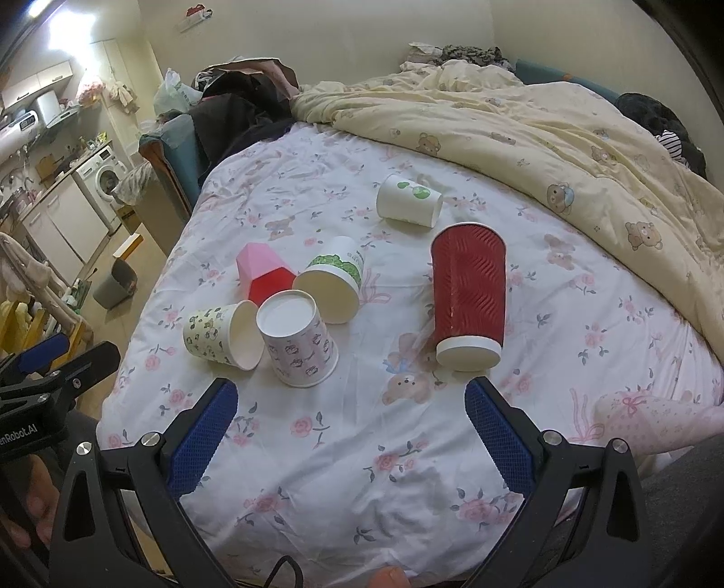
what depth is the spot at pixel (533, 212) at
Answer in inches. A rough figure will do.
14 in
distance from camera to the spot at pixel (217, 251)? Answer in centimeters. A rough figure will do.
41 cm
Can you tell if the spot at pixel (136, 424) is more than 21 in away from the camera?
No
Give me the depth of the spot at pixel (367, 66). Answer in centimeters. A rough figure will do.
111 cm
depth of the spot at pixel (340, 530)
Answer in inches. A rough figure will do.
6 in
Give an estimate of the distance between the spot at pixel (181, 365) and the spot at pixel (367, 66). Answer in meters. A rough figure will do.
1.61 m
